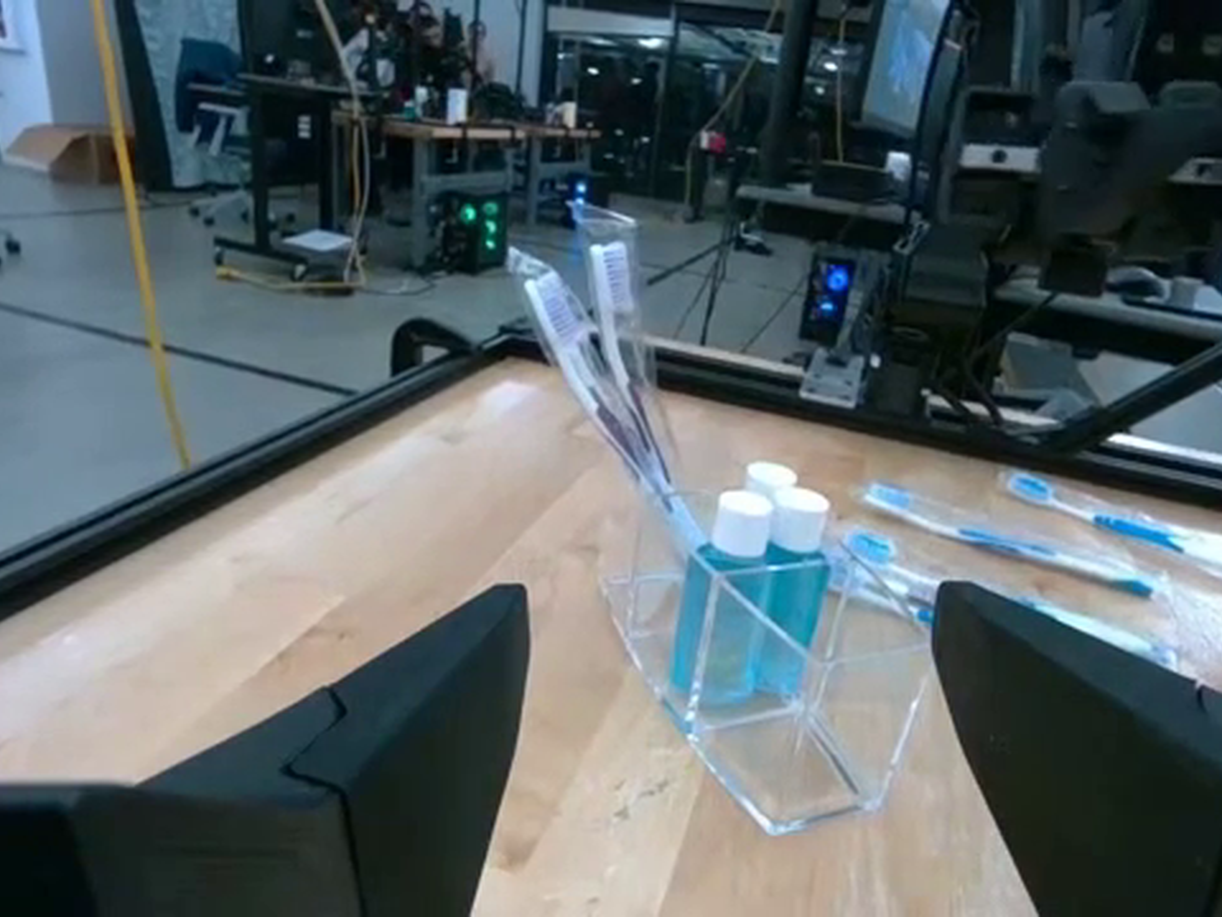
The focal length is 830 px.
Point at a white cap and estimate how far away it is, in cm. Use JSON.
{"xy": [742, 508], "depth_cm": 33.7}
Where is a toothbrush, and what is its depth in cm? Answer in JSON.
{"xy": [1032, 487], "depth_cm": 62.2}
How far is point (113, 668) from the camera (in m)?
0.337
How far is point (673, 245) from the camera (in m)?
3.616
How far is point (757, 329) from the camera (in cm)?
277.3
